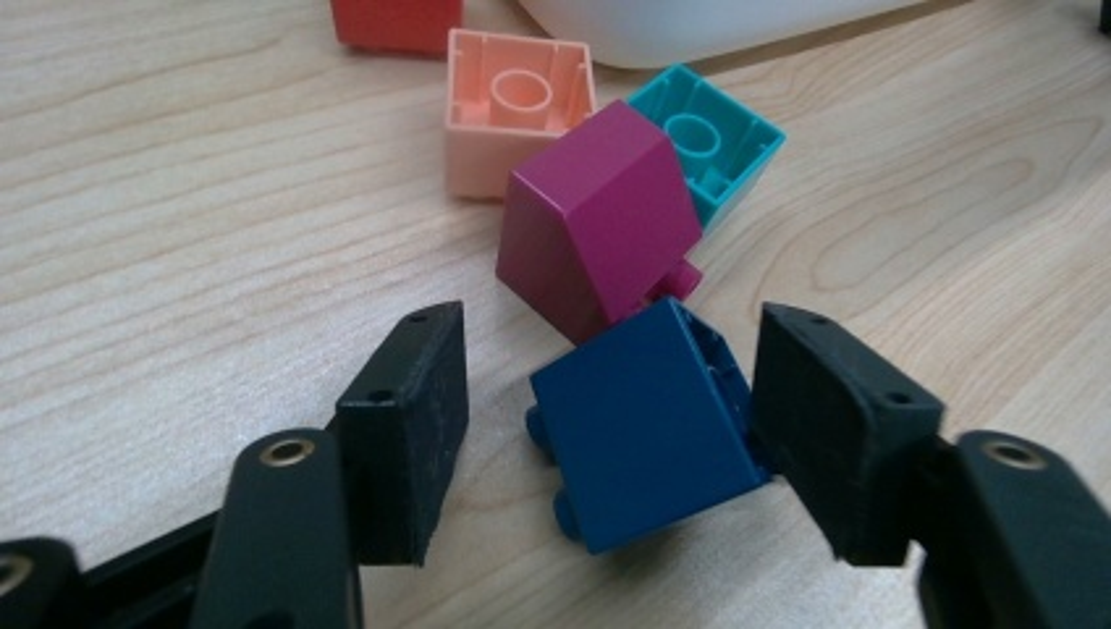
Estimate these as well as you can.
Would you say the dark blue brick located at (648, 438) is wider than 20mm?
Yes
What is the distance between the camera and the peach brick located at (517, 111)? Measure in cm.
Around 11.9cm
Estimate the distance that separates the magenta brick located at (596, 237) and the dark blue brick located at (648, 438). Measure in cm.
Around 3.6cm
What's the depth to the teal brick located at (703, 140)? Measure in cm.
Around 12.9cm
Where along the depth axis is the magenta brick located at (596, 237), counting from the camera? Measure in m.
Around 0.100m
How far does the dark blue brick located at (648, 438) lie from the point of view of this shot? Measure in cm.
Around 8.6cm
